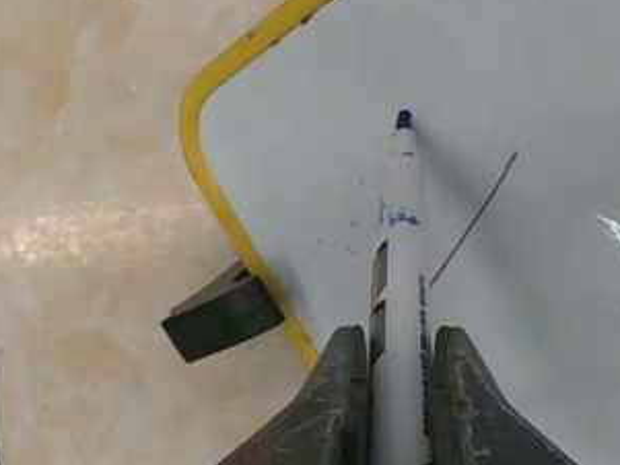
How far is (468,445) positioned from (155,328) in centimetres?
17.9

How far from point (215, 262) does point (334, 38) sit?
9.3 cm

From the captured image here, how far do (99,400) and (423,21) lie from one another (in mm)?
146

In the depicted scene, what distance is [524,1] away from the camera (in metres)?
0.16

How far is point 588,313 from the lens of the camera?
173mm

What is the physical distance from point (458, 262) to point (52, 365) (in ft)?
0.41

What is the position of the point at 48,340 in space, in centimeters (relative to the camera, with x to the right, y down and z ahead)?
(-7.1, 3.0, 25.7)

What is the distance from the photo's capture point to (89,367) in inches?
10.11

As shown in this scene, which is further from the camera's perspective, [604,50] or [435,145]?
[435,145]

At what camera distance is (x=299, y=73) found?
7.65 inches

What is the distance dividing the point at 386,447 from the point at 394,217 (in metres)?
0.06

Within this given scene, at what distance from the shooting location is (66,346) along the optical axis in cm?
25.7

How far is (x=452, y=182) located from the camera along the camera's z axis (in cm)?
18.1

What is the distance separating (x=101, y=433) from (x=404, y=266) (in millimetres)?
140

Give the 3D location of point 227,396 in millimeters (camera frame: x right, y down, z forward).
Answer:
(-22, 46, 257)

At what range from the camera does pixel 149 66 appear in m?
0.26

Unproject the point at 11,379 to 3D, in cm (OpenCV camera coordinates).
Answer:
(-8.0, 4.0, 25.6)

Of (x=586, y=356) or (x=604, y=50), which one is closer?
(x=604, y=50)

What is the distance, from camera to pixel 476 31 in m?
0.17

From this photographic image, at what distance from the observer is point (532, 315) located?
0.596ft
